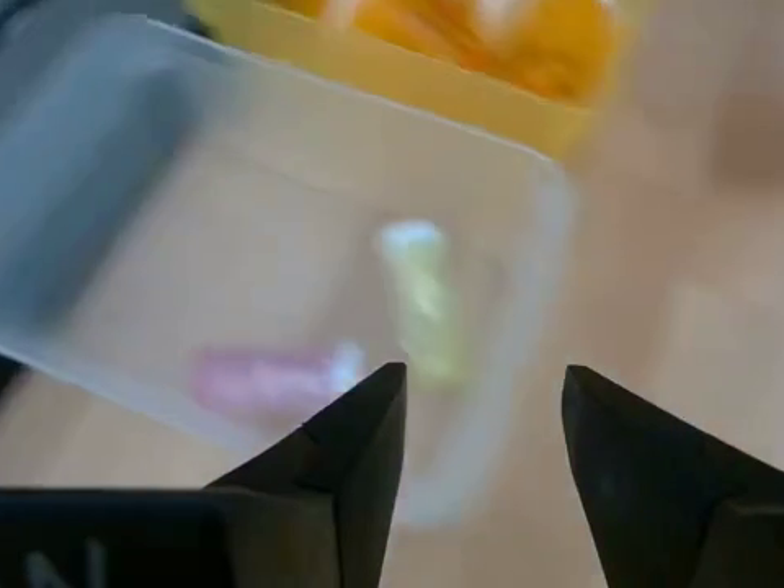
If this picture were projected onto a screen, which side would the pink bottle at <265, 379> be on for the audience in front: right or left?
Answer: left
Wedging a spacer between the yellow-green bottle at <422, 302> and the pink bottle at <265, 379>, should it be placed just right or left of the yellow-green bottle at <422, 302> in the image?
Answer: left
